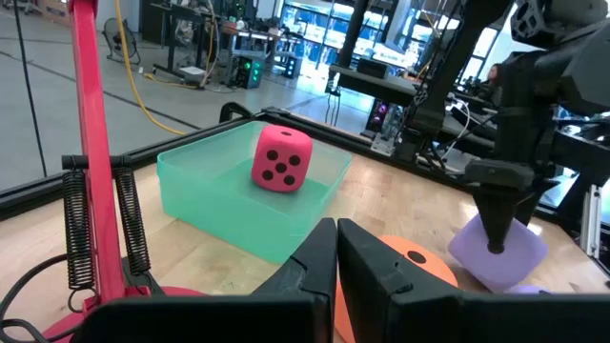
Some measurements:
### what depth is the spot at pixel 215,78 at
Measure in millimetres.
4427 millimetres

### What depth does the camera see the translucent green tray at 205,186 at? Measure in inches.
12.6 inches

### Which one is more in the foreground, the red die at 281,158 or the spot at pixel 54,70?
The red die at 281,158

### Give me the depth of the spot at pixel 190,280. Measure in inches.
11.2 inches

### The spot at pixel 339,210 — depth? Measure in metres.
0.494 metres

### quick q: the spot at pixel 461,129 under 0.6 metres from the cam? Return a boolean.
False

